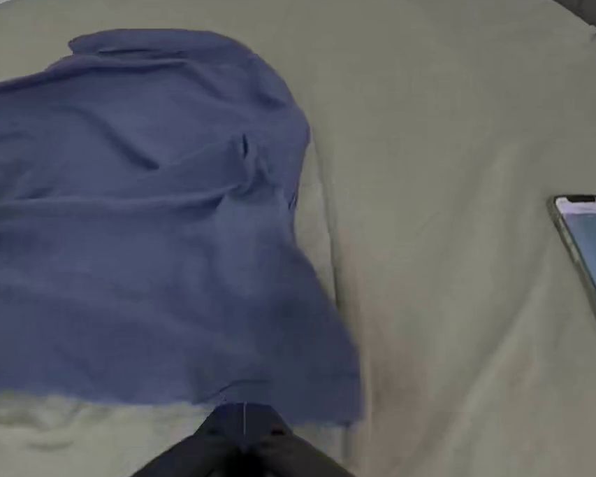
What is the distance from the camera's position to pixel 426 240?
0.791 feet

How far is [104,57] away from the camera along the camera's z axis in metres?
0.32

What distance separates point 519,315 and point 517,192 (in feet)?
0.34

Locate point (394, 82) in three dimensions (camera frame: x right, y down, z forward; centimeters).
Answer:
(9.4, -14.6, 35.2)

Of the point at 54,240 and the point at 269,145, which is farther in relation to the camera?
the point at 269,145

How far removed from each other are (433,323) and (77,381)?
7.52 inches

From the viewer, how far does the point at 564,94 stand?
35.1 centimetres

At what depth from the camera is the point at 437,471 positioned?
0.16 meters

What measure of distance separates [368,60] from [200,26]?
22.0cm

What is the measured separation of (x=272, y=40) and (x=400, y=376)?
370mm

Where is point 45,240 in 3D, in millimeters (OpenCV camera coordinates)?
(-161, 2, 221)

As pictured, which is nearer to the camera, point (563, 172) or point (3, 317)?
point (3, 317)

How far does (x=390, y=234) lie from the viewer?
242 mm

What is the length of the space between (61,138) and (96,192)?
88 millimetres

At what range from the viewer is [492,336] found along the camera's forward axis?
0.663ft

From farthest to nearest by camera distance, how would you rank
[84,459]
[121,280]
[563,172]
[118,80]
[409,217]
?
[118,80] > [563,172] > [409,217] > [121,280] > [84,459]

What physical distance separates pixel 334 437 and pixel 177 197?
167mm

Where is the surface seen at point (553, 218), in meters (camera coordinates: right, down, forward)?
(0.187, -0.014, 0.254)

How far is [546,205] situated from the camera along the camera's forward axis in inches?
10.30

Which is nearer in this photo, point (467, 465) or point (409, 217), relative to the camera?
point (467, 465)

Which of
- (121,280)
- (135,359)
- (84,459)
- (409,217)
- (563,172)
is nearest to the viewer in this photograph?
(84,459)

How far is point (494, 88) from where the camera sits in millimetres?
351

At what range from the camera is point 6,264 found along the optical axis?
0.21m
